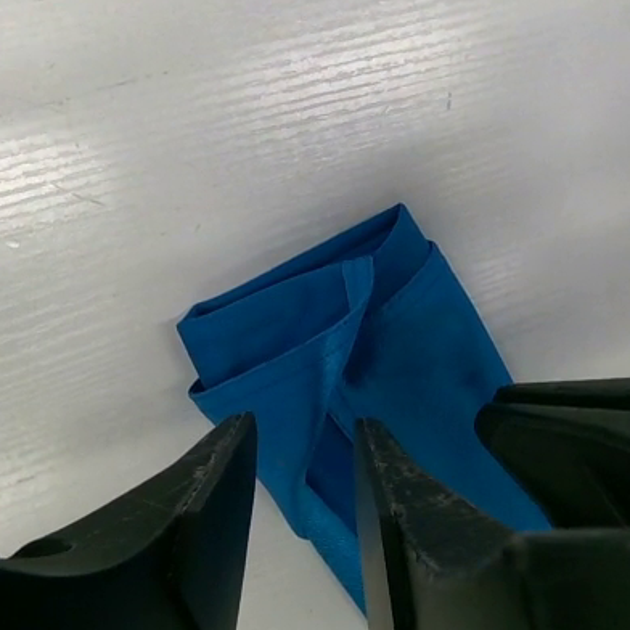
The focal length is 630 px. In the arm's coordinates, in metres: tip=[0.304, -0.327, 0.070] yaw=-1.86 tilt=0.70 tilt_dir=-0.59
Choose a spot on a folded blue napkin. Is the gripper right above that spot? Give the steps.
Folded blue napkin: pixel (388, 341)
Going straight down, the gripper lands at: (280, 392)
Offset right in the picture ≈ 0.036 m
Offset up in the picture ≈ 0.011 m
Picture right, in the arm's axes = (cos(yaw), sin(yaw)) = (cos(-1.86), sin(-1.86)) = (-0.285, -0.958)
Picture up, in the arm's axes = (-sin(yaw), cos(yaw)) = (0.958, -0.285)
Move = offset right × picture right + offset up × picture up = 0.036 × (-0.285, -0.958) + 0.011 × (0.958, -0.285) = (0.000, -0.038) m
Target = tip + move = (0.304, -0.327) + (0.000, -0.038) = (0.304, -0.365) m
Length of the move = √(0.000² + (-0.038)²) = 0.038 m
Lined up (within 0.02 m)? 0.038 ≥ 0.02, so no
